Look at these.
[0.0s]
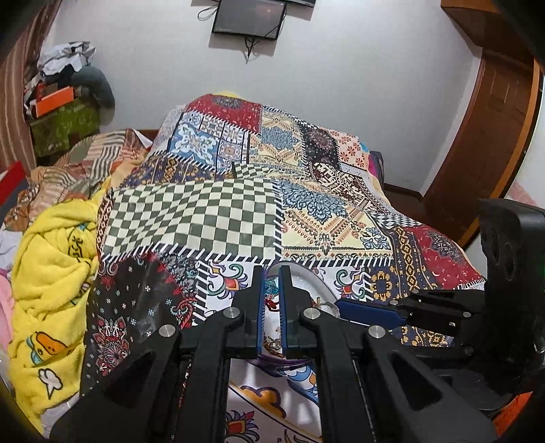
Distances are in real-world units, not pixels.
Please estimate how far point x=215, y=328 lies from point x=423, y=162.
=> Straight line: 2.30 m.
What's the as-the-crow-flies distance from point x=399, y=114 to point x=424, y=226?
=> Roughly 1.45 m.
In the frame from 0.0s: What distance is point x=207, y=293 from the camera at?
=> That's 0.19 m.
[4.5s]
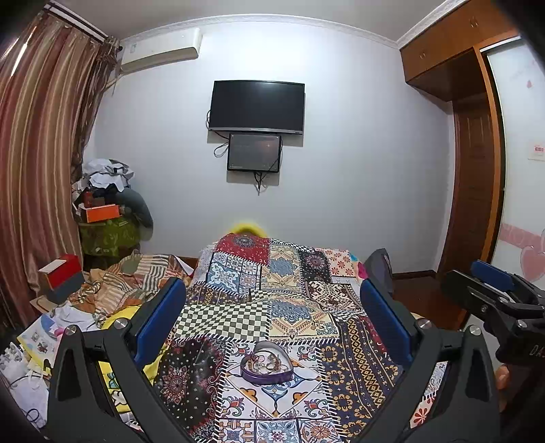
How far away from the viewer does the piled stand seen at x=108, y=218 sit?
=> 1.19 m.
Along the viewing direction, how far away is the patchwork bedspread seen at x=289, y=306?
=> Close to 0.55 m.
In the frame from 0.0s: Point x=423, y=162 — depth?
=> 1.67 m from the camera.
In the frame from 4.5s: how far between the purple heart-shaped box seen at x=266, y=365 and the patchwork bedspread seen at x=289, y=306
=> ~0.22 m
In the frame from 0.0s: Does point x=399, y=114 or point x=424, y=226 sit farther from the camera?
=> I think point x=399, y=114.
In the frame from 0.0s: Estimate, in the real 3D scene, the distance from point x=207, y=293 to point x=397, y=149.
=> I'd say 1.94 m.
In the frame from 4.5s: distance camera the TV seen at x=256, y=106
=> 1.42 m or so.
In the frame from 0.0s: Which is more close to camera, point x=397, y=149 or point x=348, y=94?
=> Point x=348, y=94 is closer.
